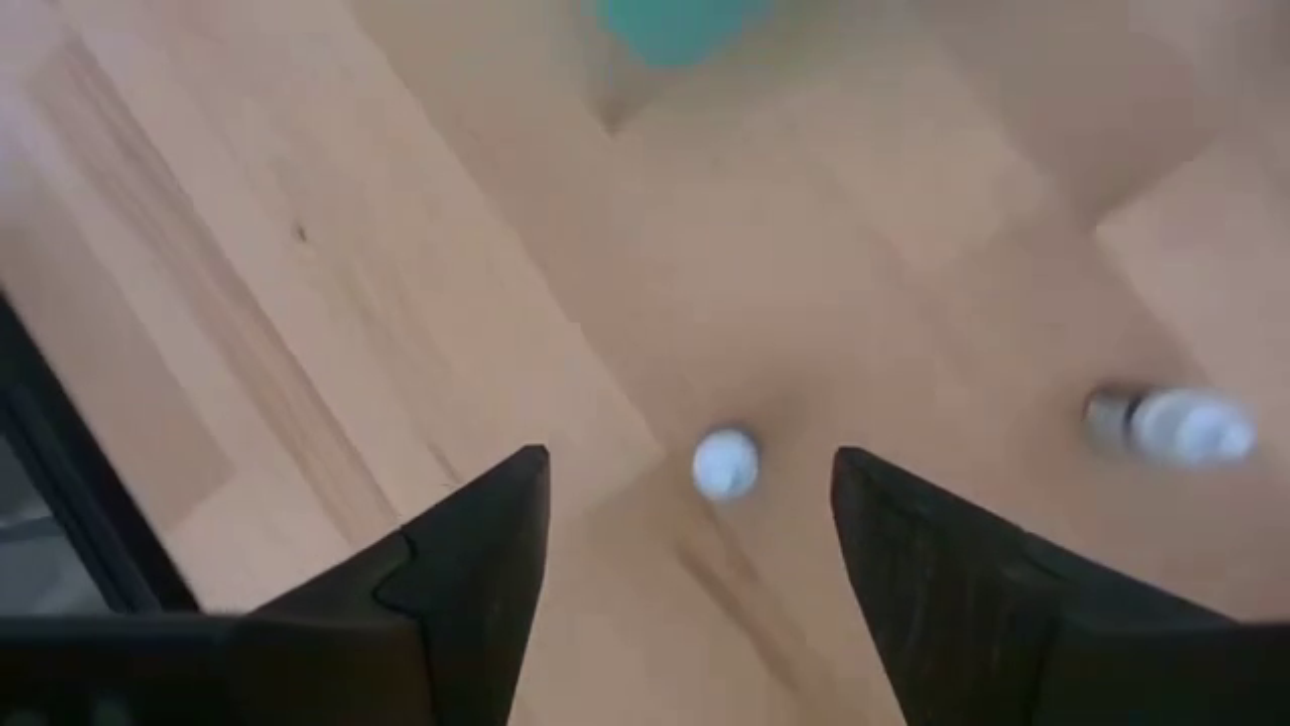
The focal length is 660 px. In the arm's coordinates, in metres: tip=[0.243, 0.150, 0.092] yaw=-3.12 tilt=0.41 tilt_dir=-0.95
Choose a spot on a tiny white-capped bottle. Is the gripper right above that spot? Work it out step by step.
Tiny white-capped bottle: at (724, 462)
Spot straight below the gripper: (754, 414)
Error right in the image ≈ -0.005 m
Error up in the image ≈ -0.010 m
Image right, in the arm's axes = (cos(yaw), sin(yaw)) = (cos(-3.12), sin(-3.12)) = (-1.000, -0.022)
Image up, in the arm's axes = (-sin(yaw), cos(yaw)) = (0.022, -1.000)
Move = error right · image right + error up · image up = -0.005 · (-1.000, -0.022) + (-0.010) · (0.022, -1.000) = (0.005, 0.010) m
New position = tip + move = (0.243, 0.150) + (0.005, 0.010) = (0.248, 0.160) m
Length of the move = √(0.005² + 0.010²) = 0.011 m
Lined up (within 0.02 m)? 0.011 < 0.02, so yes
